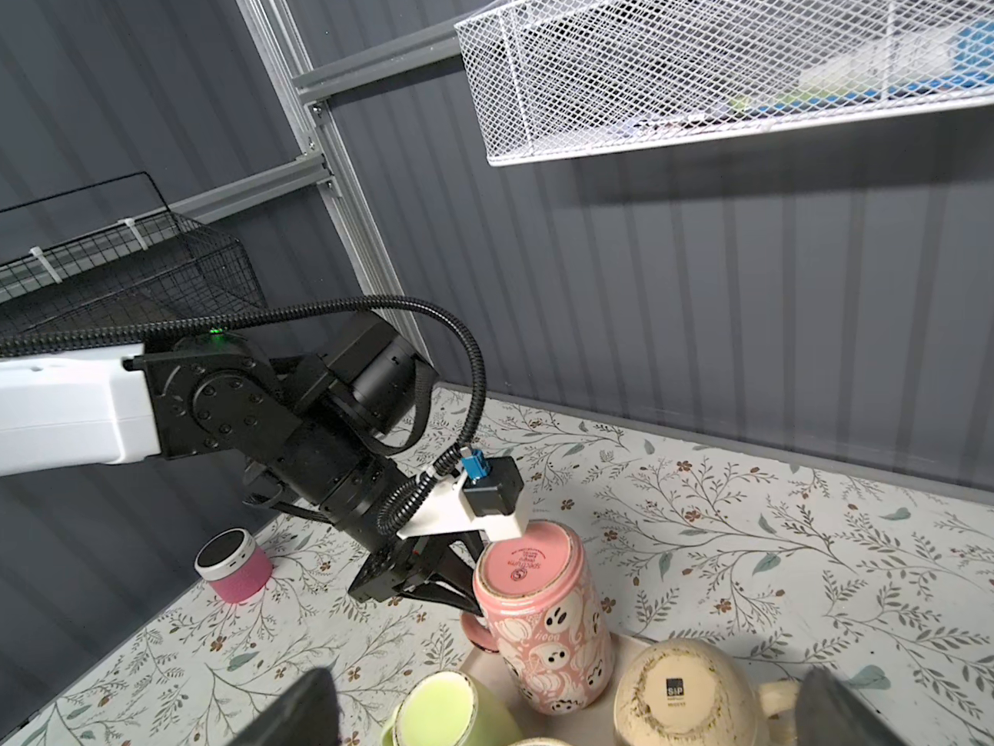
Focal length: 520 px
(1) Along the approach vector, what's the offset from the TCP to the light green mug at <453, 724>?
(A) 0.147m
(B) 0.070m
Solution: A
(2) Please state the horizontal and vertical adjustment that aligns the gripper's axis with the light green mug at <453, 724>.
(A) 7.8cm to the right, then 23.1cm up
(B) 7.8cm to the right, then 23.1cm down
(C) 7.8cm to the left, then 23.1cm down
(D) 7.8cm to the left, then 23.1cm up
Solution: C
